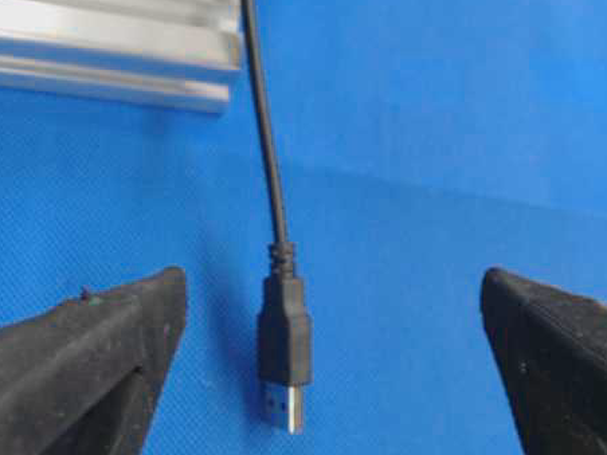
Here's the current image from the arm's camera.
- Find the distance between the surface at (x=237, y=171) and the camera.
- 24.2 cm
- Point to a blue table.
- (x=470, y=102)
